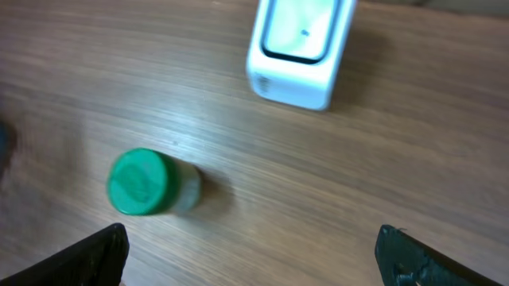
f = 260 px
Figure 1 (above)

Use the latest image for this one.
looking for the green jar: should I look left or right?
left
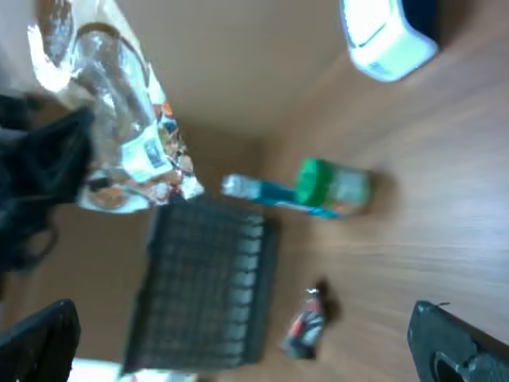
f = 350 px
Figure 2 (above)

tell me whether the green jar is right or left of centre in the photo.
right
